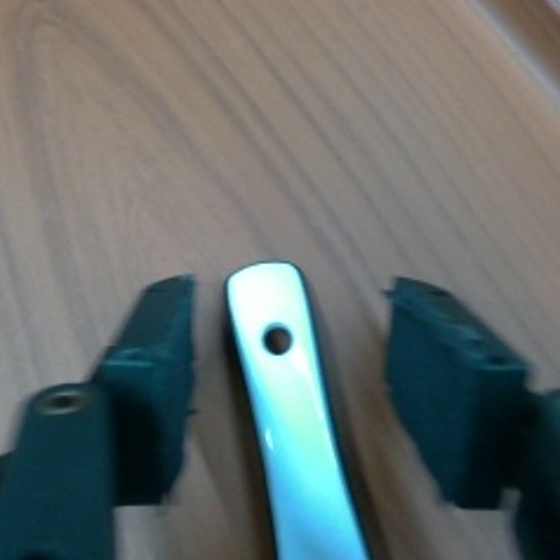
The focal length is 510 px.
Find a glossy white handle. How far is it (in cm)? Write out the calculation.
Location: (290, 408)
Opposite edges: (256, 423), (329, 407)
Size in the image = sqrt((329 - 256)^2 + (423 - 407)^2) = 75 px
True size ≈ 1.4 cm
Depth = focal length * true size / size in the image = 510 * 1.4 / 75 = 9.5 cm
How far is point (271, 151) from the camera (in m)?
0.130
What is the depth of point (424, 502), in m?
0.101
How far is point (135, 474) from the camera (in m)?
0.072
